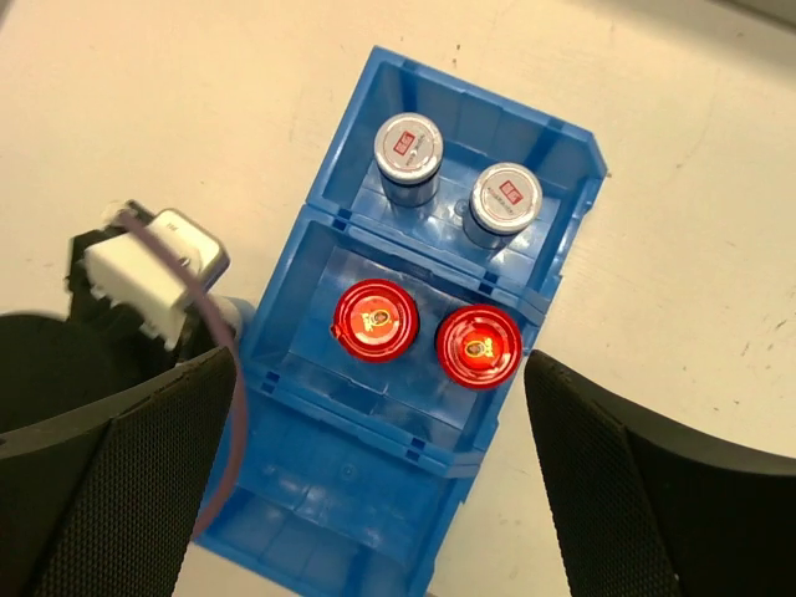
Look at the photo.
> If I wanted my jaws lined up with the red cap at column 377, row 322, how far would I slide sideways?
left: 1.1 cm
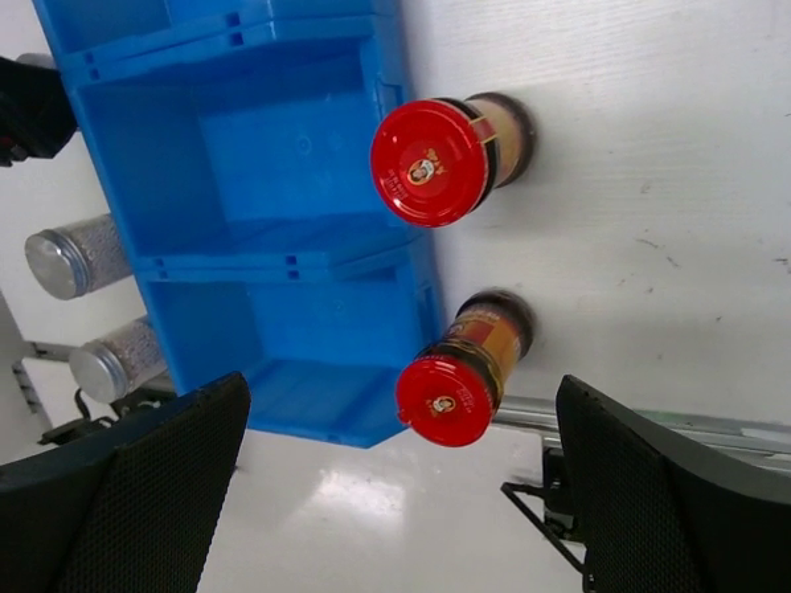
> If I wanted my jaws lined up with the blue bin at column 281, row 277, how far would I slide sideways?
left: 9.9 cm
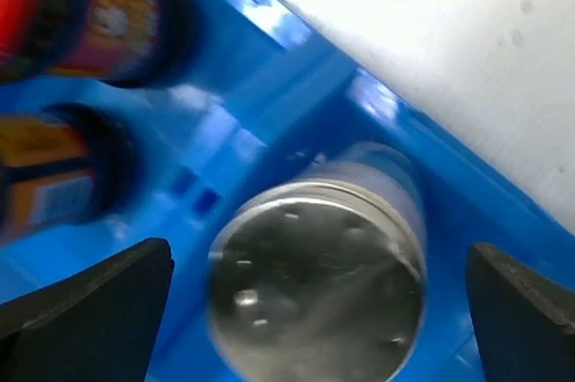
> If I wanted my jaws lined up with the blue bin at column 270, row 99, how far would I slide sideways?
left: 1.7 cm
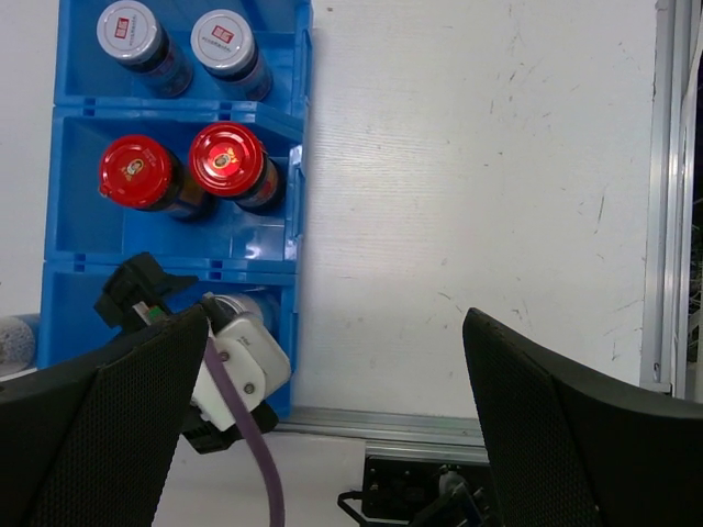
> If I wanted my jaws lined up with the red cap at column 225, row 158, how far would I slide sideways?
left: 10.7 cm
